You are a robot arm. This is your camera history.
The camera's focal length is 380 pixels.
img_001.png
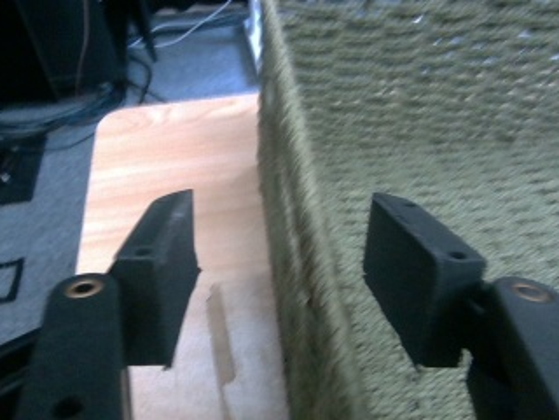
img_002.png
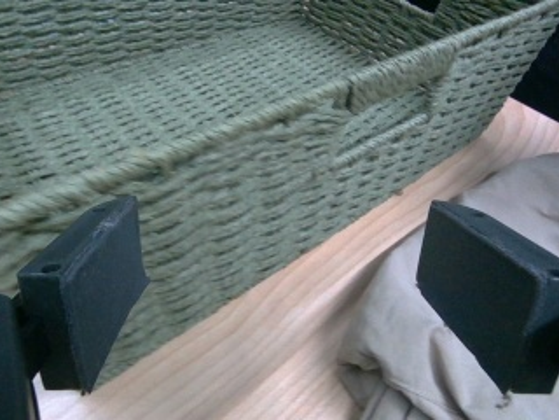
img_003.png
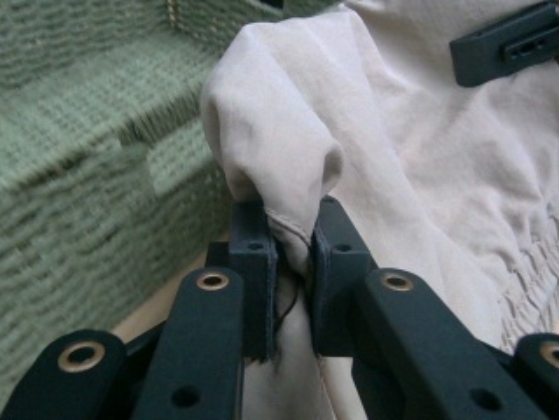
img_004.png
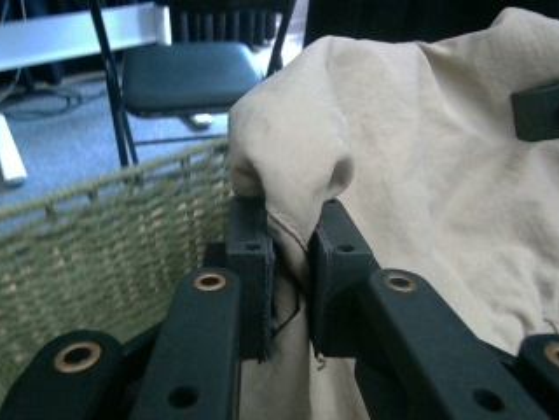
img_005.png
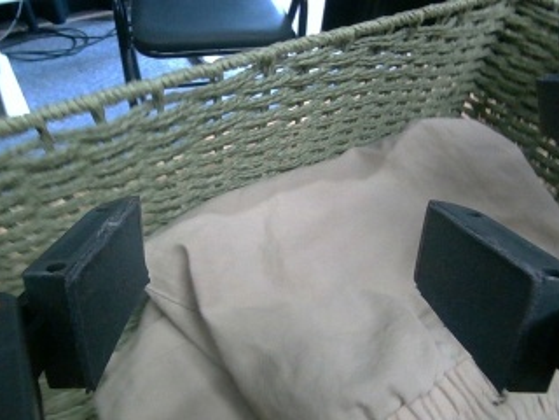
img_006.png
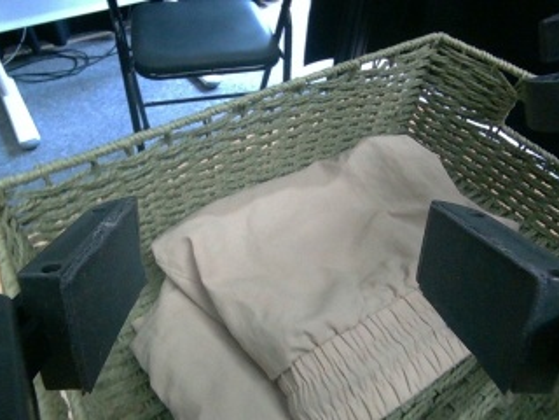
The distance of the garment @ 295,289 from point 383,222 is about 0.101 meters.
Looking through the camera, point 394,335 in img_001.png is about 0.200 meters away.
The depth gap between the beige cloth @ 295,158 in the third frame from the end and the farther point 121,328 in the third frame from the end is 0.161 meters.
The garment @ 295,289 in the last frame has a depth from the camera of 0.250 meters.
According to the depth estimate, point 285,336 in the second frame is 0.208 meters from the camera.
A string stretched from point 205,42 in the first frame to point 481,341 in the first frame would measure 1.841 meters.
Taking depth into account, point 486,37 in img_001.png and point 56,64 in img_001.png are 1.324 meters apart.
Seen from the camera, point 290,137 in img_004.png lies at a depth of 0.095 meters.
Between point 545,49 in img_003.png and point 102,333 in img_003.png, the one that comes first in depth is point 102,333 in img_003.png.
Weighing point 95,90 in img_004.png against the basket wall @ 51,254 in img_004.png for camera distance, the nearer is the basket wall @ 51,254 in img_004.png.
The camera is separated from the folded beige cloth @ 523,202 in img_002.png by 0.286 meters.
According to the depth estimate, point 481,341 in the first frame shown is 0.075 meters from the camera.
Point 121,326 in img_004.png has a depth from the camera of 0.254 meters.
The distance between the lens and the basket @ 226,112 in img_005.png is 0.189 meters.
